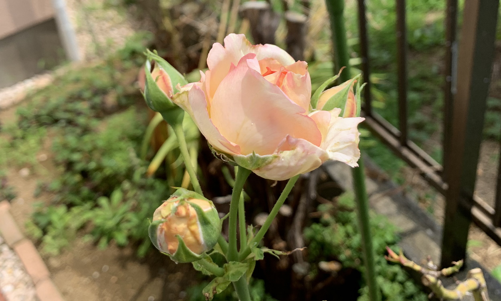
camera distance: the green rose bud at 162,88 less than the rose petal at 257,112?
No.
Let me know the depth of the green stem at 235,212. Use cm.
Roughly 21.9 cm.
How much is the distance from the rose petal at 257,112 to the green rose bud at 162,88 in cm?
Roughly 7.4 cm.
I want to know how far the surface at 344,95 is from the camera. Use cm.
Roughly 22.0 cm.
Estimate the real-world distance between the green stem at 235,212 and the surface at 239,129. Use cm.
Roughly 3.9 cm.
How far off is the surface at 159,224 from whoever took this picture in cm?
Roughly 21.2 cm.
